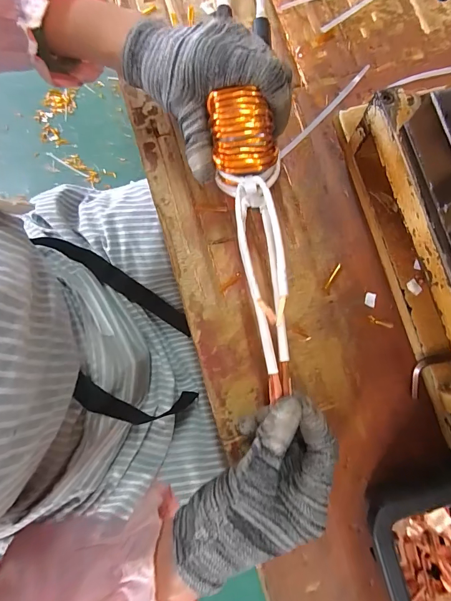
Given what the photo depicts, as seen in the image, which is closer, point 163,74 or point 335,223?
point 163,74

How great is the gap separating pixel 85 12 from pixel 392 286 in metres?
0.329

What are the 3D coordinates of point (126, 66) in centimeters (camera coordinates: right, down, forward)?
(-7.6, -18.0, 25.2)

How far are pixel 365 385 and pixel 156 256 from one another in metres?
0.272

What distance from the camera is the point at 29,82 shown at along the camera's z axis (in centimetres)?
102.1

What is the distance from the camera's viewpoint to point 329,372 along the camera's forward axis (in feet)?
1.000

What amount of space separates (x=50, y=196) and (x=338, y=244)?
1.204 feet

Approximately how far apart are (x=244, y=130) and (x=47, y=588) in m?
0.336

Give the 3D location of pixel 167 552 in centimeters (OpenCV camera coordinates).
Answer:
(-3.8, 16.7, 25.9)

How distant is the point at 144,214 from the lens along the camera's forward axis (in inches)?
16.55

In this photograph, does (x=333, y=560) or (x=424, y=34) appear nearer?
(x=333, y=560)

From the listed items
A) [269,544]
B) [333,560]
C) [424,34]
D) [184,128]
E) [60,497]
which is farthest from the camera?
[60,497]

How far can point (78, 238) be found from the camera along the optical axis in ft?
1.422

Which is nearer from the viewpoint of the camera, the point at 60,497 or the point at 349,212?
the point at 349,212

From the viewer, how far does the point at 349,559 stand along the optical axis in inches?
11.39

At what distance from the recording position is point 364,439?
29.6 centimetres

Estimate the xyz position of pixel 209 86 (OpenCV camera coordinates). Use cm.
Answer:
(-1.1, -15.0, 22.9)

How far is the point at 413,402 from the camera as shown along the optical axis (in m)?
0.296

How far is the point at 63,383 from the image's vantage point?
0.305 meters

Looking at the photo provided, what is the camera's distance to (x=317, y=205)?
0.318m

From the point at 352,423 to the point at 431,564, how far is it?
10.9 centimetres

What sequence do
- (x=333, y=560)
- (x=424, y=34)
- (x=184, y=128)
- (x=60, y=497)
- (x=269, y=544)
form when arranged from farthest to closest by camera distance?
(x=60, y=497), (x=424, y=34), (x=333, y=560), (x=184, y=128), (x=269, y=544)

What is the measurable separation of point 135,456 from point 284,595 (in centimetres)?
22.8
